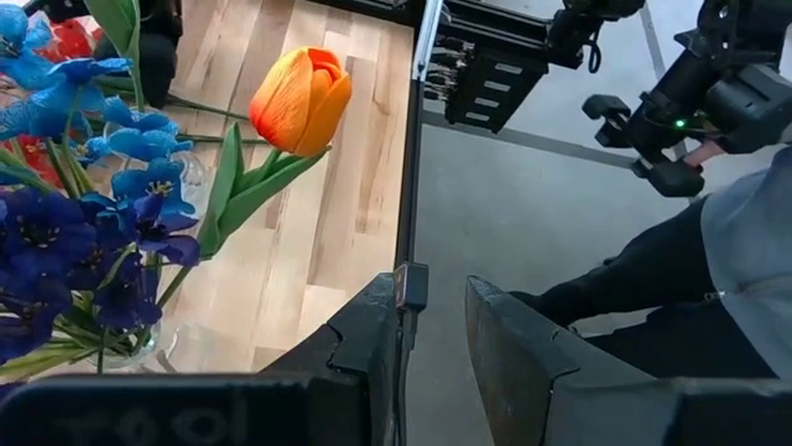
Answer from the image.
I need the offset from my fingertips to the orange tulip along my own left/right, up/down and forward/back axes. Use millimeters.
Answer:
left by 47 mm, then up by 49 mm, then forward by 60 mm
